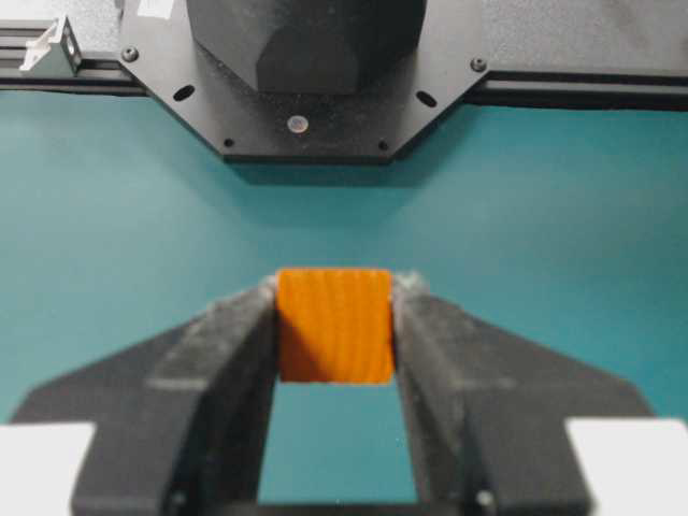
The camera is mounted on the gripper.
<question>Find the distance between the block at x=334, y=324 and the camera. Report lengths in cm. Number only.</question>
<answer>14.1</answer>
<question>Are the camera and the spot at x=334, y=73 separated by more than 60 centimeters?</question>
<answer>no</answer>
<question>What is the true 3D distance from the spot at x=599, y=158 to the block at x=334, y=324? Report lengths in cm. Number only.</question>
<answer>26.8</answer>
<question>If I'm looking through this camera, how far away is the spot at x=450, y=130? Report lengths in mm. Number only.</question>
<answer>363</answer>
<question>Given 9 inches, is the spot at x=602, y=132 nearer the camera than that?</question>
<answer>no</answer>
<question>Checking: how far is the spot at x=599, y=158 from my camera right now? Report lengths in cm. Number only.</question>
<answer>36.2</answer>
